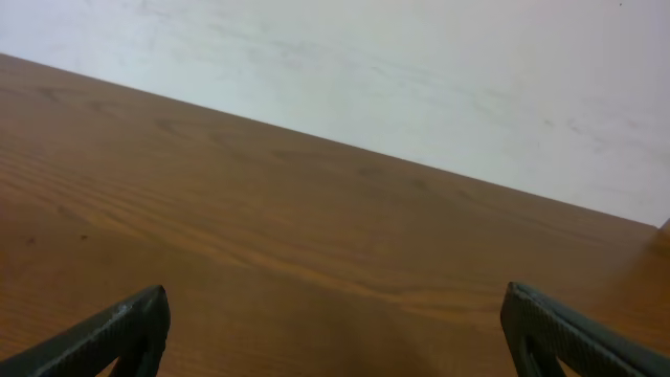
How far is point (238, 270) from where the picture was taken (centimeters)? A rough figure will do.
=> Approx. 31cm
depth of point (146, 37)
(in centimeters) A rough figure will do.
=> Approx. 57cm
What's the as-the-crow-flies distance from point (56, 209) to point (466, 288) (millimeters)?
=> Approx. 419mm
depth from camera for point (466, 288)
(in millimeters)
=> Approx. 360mm
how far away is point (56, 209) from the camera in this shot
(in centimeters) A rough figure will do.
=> Approx. 32cm
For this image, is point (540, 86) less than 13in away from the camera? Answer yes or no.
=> No
